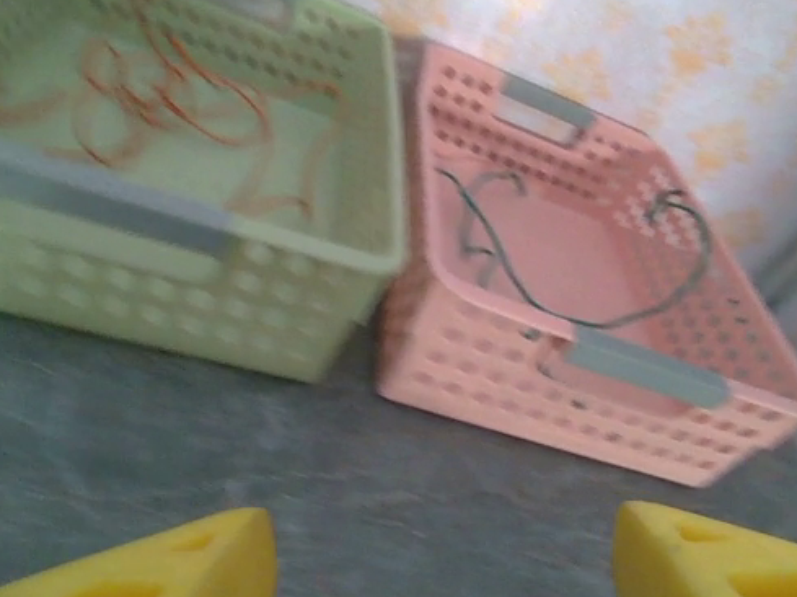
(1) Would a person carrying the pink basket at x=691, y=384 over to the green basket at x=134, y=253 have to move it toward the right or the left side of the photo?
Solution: left
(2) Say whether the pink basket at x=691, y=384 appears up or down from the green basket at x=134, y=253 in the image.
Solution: down
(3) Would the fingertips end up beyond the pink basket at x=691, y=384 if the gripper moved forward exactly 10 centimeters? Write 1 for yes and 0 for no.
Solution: 0
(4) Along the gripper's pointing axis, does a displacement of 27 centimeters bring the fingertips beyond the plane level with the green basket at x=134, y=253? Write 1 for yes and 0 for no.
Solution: 1
